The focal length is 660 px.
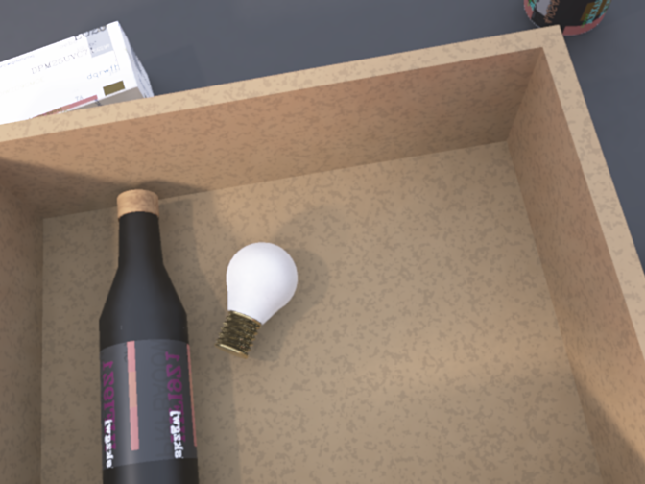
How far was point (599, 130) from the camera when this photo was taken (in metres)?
0.517

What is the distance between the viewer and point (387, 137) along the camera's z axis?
19.02 inches

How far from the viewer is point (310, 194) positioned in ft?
1.681

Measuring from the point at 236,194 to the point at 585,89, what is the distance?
0.289 m

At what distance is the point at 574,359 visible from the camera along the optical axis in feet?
1.453

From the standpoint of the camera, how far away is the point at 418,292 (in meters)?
0.479

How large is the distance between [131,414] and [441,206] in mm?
265

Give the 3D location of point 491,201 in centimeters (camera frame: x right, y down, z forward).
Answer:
(12.7, -3.1, 50.0)

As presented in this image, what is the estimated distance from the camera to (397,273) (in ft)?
1.591

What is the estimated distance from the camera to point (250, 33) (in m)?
0.574

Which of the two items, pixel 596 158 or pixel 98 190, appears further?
pixel 98 190

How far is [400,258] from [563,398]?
14.5 cm

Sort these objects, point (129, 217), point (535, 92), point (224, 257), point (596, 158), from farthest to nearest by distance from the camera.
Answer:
point (224, 257), point (129, 217), point (535, 92), point (596, 158)

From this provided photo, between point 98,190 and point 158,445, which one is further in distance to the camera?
point 98,190

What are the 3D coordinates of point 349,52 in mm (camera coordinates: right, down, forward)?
(23, -161, 559)

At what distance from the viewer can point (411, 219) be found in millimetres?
499

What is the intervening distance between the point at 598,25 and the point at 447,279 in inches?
10.10
